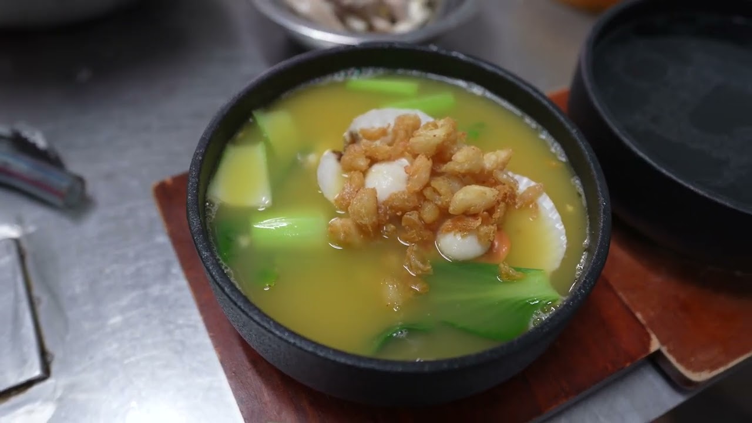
- Which of these is closer to the viewer: the point at 624,246 or the bowl rim @ 391,364? Reply in plain English.
- The nearer one is the bowl rim @ 391,364.
- I want to know how far the point at 319,356 is from the bowl rim @ 391,364. Reply in plain English.
- About 28 millimetres apart.
- I need to know: is the point at 8,184 over 300 millimetres from the camera? Write 1 for yes and 0 for no.
- 1
